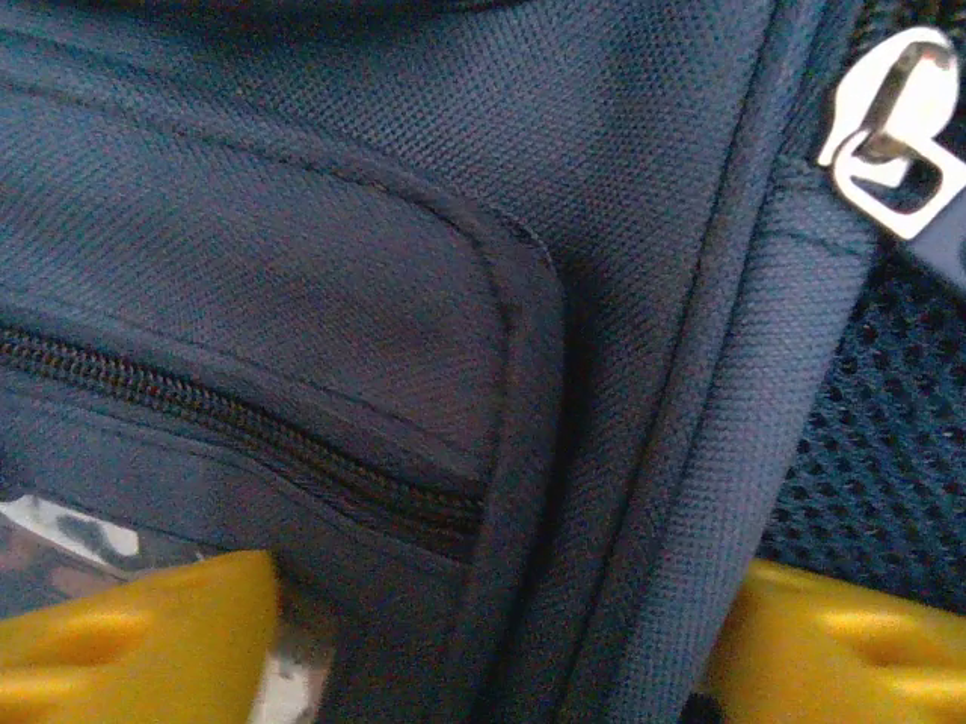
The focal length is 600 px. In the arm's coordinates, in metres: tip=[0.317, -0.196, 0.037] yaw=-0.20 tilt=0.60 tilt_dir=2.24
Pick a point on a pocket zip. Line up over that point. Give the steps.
Pocket zip: pixel (228, 415)
Going straight down, the gripper lands at: (489, 582)
Offset right in the image ≈ -0.037 m
Offset up in the image ≈ 0.026 m
Image right, in the arm's axes = (cos(yaw), sin(yaw)) = (cos(-0.20), sin(-0.20)) = (0.980, -0.199)
Image up, in the arm's axes = (-sin(yaw), cos(yaw)) = (0.199, 0.980)
Move = offset right × image right + offset up × image up = -0.037 × (0.980, -0.199) + 0.026 × (0.199, 0.980) = (-0.031, 0.033) m
Goal = tip + move = (0.317, -0.196) + (-0.031, 0.033) = (0.286, -0.163) m
Length of the move = √((-0.031)² + 0.033²) = 0.045 m
Lined up already (within 0.02 m)? 0.045 ≥ 0.02, so no
